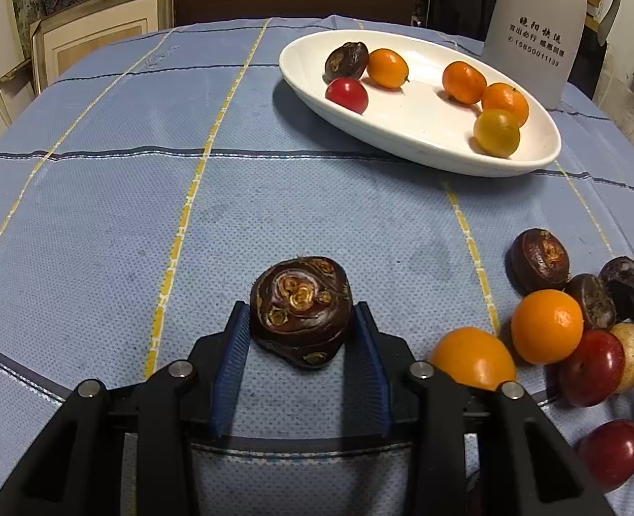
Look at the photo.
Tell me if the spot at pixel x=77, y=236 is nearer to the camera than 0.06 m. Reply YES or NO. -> NO.
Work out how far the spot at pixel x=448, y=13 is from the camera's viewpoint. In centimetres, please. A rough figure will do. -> 181 cm, roughly.
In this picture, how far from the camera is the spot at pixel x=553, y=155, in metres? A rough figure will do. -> Somewhere near 0.17 m.
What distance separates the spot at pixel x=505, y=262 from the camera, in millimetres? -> About 155 mm.
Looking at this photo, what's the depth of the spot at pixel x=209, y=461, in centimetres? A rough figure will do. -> 9 cm, roughly.
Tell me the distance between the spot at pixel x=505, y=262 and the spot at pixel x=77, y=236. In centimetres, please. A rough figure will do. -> Best guess: 25 cm.
